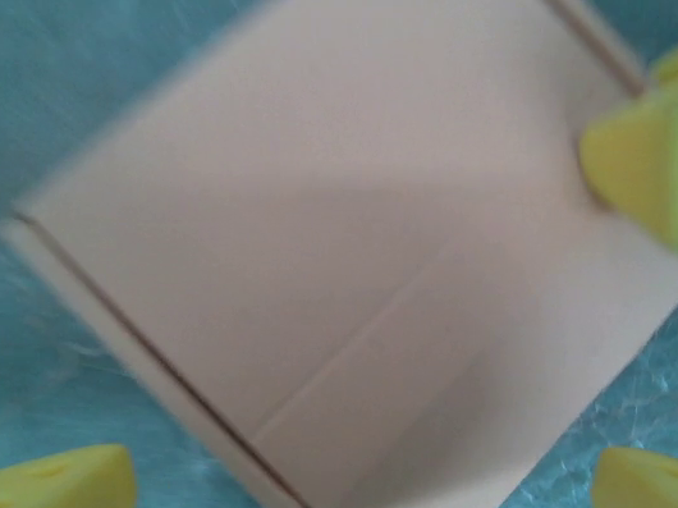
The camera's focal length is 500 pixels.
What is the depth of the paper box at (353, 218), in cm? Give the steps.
True size ~ 13.5 cm
Edge pixels: (214, 44), (543, 454)
Size in the image = sqrt((543 - 214)**2 + (454 - 44)**2) = 526 px
Distance = focal length * true size / size in the image = 500 * 13.5 / 526 = 12.8 cm
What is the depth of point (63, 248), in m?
0.118
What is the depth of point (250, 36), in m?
0.125
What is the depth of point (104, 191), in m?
0.119
